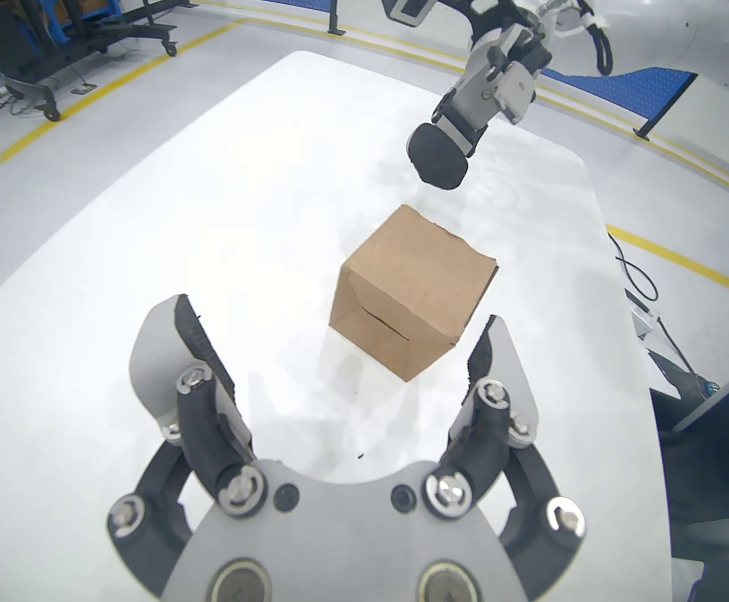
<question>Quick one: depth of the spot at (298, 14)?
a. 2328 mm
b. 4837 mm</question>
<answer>a</answer>
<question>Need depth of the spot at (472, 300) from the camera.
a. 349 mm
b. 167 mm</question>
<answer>b</answer>
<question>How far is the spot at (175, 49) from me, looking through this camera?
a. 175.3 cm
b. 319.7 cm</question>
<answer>a</answer>
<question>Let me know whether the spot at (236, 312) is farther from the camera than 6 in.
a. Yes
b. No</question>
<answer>a</answer>
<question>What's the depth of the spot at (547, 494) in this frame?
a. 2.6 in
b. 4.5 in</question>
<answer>a</answer>
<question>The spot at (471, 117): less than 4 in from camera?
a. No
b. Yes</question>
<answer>a</answer>
